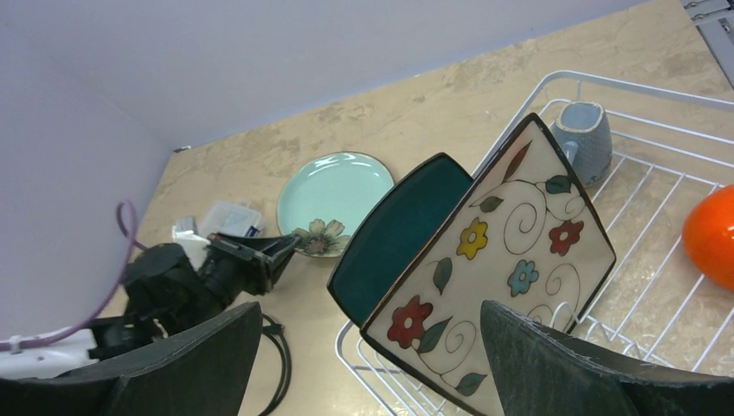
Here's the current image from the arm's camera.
[request] L/R offset to the dark teal plate @ (406, 217) from the tips? Measure in centimeters. Answer in JSON. Count right as positive.
[reply] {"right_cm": 3.5}
[request] you're the gripper. is the orange bowl @ (710, 221) less than 50cm from your fingertips? Answer in JSON.
[reply] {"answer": true}
[request] What's the approach distance from the fingertips to the grey-blue mug @ (579, 129)? Measure in centimeters. Answer in JSON.
[reply] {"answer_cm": 25.4}
[request] What's the left-right separation from the fingertips to the flowered square plate @ (518, 251)? Measure in centimeters. Answer in JSON. Count right as positive.
[reply] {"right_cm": 12.9}
[request] Please report the left/right offset of the white dish rack @ (659, 314) from the gripper. Measure in centimeters. Answer in JSON. Positive means right.
[reply] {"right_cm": 28.7}
[request] How much approach distance remains between the fingertips and the dark teal plate @ (406, 217)? Measure in centimeters. Answer in JSON.
[reply] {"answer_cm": 17.4}
